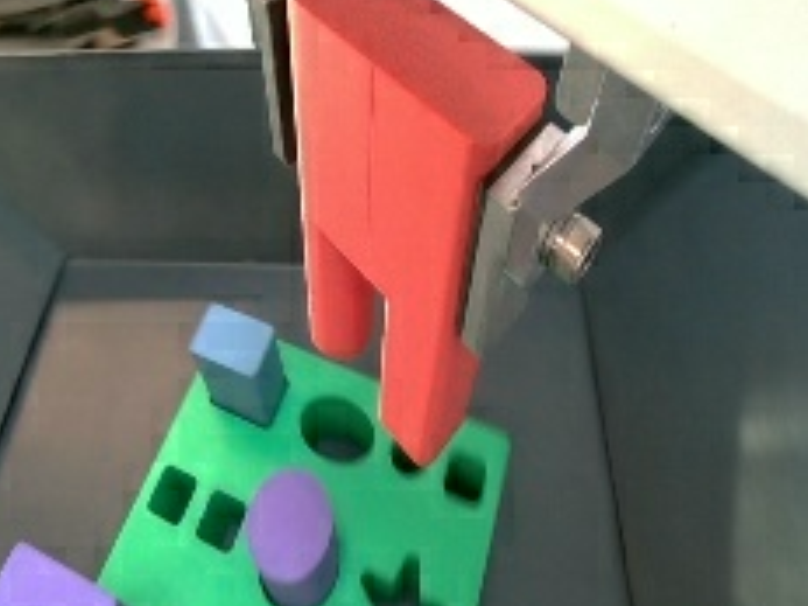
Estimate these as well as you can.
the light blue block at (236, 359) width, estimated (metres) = 0.07
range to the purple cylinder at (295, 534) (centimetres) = 31
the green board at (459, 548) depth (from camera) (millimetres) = 348
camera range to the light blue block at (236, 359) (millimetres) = 358
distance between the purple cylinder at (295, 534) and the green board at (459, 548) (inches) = 4
